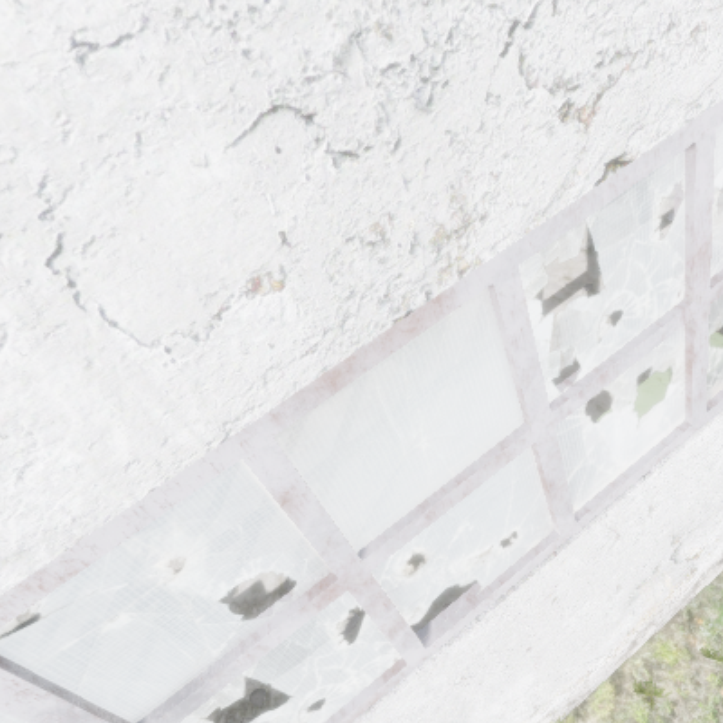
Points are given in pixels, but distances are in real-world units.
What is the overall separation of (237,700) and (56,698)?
5.05 metres

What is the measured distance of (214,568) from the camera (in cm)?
827

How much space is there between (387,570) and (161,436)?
5.81m

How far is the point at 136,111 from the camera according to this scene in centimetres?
156

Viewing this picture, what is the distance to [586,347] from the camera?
8658mm

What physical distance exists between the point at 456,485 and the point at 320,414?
6655 millimetres

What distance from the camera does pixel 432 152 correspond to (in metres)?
2.06

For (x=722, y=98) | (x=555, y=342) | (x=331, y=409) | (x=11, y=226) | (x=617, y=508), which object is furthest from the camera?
(x=331, y=409)

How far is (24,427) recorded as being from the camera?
1.83 meters

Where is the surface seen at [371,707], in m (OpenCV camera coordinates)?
(0.07, 2.20, 3.78)

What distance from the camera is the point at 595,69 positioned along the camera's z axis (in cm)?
224

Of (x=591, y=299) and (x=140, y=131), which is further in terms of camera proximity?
(x=591, y=299)

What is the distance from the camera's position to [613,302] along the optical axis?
29.9 feet

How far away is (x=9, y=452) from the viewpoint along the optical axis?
185 cm

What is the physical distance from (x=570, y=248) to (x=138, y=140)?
10012mm

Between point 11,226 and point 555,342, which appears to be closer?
point 11,226

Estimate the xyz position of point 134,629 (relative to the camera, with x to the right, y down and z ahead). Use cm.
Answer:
(-306, 361, 804)

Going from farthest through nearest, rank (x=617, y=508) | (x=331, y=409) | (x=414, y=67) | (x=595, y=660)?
(x=331, y=409) > (x=595, y=660) > (x=617, y=508) > (x=414, y=67)

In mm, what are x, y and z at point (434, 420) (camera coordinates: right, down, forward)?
(1113, 862, 8732)

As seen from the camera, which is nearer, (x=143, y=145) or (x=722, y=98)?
(x=143, y=145)

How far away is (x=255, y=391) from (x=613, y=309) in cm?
816

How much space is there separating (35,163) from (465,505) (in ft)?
22.5

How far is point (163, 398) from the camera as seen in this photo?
79.3 inches
